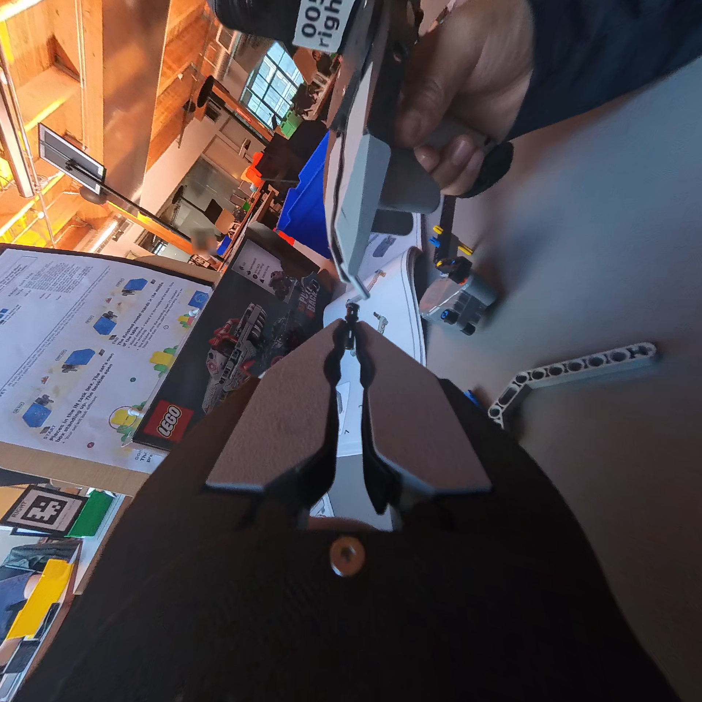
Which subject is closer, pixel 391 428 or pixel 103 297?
pixel 391 428

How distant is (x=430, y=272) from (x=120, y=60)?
5.665 metres

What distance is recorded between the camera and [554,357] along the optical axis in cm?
15.7

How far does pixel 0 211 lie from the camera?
12.919ft

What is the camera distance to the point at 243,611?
44 mm

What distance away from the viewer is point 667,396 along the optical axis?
0.385 ft

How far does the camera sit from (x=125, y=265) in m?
0.472

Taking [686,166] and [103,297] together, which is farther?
[103,297]

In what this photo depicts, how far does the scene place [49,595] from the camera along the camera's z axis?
1.309 m

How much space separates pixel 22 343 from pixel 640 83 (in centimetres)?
67.2

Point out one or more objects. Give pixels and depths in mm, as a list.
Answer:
- bent grey beam (569, 372): 142 mm
- small black pin (350, 317): 136 mm
- blue bin (307, 205): 454 mm

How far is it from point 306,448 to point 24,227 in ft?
23.442

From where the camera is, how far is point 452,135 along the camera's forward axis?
0.609ft

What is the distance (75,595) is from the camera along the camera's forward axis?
3.893ft

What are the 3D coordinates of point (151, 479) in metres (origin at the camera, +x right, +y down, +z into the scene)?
(-0.045, 0.029, 0.066)

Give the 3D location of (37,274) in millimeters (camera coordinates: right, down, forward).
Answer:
(-492, -120, 462)

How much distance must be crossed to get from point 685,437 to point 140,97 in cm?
602.2

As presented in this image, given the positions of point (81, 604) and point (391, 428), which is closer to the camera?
point (81, 604)
